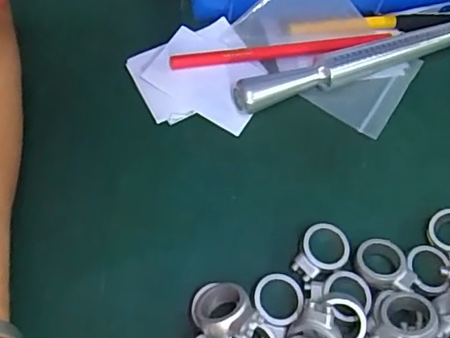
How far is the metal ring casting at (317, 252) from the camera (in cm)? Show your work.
Edge pixels: (316, 223), (316, 279)
Actual size ≈ 3.0 cm
Size in pixels = 279 - 223 = 56 px
Focal length ≈ 520 px
Distance = focal length · actual size / size in pixels = 520 · 3.0 / 56 = 27.9 cm
